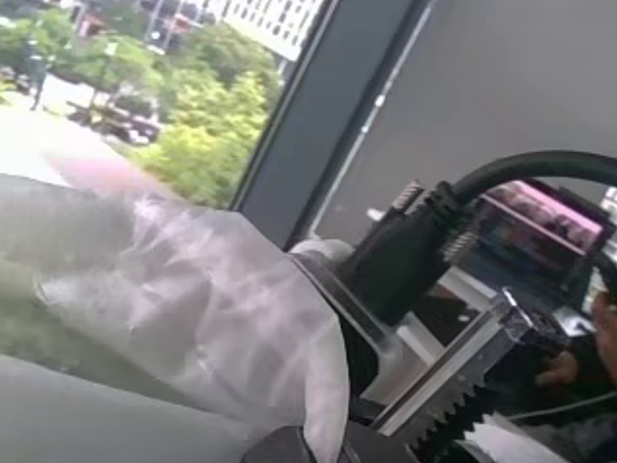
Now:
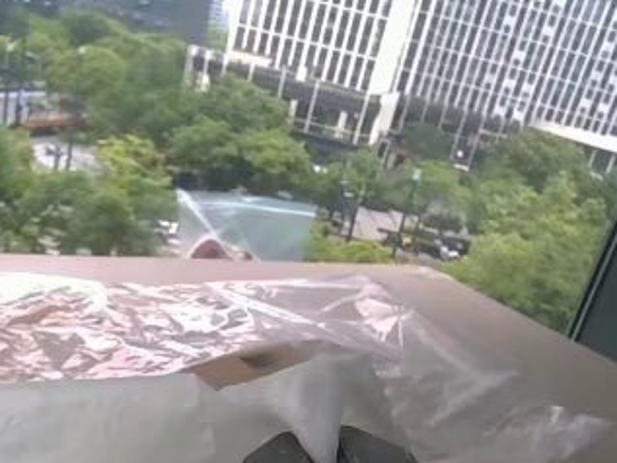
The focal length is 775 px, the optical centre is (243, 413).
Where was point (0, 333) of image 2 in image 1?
out of view
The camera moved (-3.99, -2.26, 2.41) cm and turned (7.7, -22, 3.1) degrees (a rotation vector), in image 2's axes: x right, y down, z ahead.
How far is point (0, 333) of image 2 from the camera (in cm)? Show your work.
Same point in image 1: out of view, so can't triangulate
Depth: about 38.7 cm
